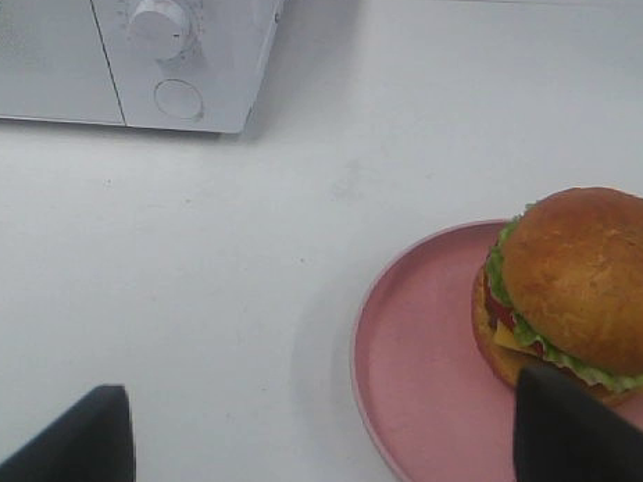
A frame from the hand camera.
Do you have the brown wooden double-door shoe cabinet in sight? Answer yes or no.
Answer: No.
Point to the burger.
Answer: [593, 293]
